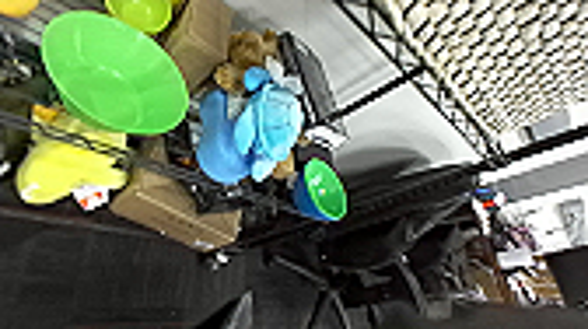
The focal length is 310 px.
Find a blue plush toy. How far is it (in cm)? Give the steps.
Pixel: (246, 145)
Edge pixels: (201, 166), (289, 91)
Apparent size = √((289 − 201)² + (166 − 91)²) = 116 px
Real size ≈ 21.8 cm
Depth = focal length × real size / apparent size = 310 × 21.8 / 116 = 58.3 cm
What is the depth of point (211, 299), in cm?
117.9
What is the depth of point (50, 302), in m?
0.822
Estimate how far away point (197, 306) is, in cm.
112.7
